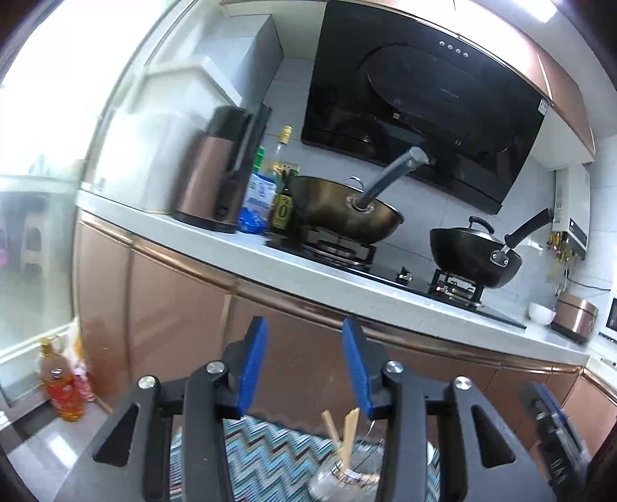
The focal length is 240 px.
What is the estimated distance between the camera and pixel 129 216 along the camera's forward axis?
1.283 ft

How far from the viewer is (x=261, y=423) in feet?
1.314

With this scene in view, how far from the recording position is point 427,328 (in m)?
0.346

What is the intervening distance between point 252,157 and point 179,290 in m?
0.281

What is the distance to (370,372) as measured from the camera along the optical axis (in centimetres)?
7.7

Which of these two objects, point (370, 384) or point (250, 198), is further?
point (250, 198)

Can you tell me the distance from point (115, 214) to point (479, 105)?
3.484 ft

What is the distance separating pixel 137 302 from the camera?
420 mm

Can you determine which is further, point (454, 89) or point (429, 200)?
point (429, 200)

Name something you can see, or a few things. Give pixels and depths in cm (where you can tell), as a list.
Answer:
- patterned cloth (270,452): 33.2 cm
- container (343,481)

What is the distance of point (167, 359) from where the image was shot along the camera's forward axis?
42.8 cm

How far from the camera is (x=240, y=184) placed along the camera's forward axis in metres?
0.419

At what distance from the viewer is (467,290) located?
615mm

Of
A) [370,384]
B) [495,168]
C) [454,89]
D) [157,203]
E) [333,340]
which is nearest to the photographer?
[370,384]

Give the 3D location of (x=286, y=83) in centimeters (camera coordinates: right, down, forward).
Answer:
(-8.9, -82.1, 87.7)

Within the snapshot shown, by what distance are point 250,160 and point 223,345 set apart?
34.2 cm

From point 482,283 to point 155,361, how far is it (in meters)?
0.882

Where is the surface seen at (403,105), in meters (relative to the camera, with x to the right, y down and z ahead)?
(0.307, -0.483, 0.580)
